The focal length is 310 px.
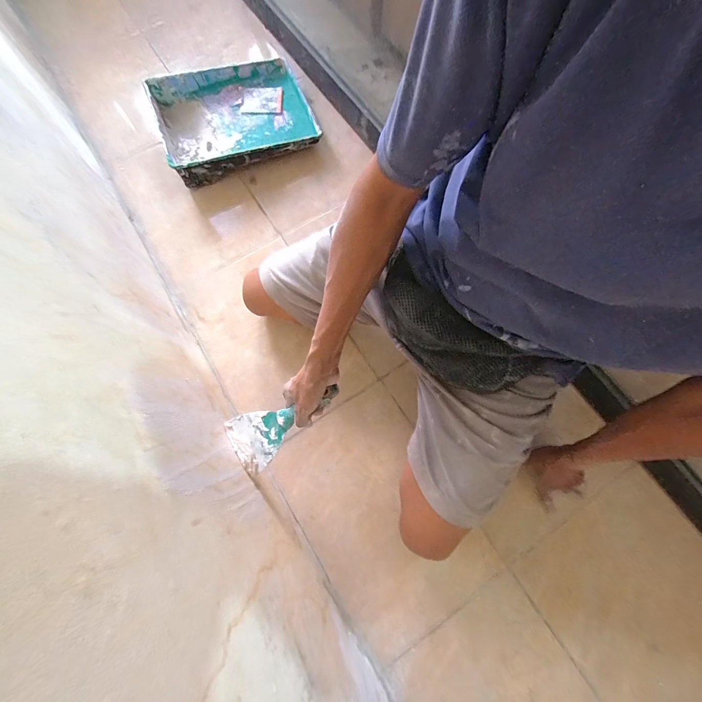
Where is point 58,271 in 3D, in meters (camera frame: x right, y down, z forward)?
(-0.319, -0.086, 0.343)

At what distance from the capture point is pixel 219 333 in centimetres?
65.5

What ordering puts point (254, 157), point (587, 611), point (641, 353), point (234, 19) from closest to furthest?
point (641, 353) < point (587, 611) < point (254, 157) < point (234, 19)

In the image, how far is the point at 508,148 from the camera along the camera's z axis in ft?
0.741

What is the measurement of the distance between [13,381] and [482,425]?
46.6 cm

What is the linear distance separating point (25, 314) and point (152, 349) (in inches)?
7.18

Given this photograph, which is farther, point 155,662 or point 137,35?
point 137,35

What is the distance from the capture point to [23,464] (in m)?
0.191

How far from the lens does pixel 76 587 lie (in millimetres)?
177

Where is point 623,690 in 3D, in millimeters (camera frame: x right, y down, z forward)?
(423, 528, 489)

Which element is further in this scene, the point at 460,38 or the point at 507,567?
the point at 507,567

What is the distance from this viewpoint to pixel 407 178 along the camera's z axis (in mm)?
293

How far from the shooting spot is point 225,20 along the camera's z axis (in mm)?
885

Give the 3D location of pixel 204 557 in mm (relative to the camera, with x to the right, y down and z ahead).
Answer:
(-137, 193, 293)

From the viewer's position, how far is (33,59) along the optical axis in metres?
0.703

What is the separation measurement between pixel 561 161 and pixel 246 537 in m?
0.478

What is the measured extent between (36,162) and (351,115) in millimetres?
629

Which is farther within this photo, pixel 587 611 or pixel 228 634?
pixel 587 611

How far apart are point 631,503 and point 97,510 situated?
30.99 inches

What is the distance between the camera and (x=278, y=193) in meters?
0.748

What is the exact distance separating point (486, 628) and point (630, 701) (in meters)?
0.226

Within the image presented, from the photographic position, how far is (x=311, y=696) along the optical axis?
30.9cm

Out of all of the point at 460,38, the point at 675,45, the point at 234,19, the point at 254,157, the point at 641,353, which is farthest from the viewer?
the point at 234,19
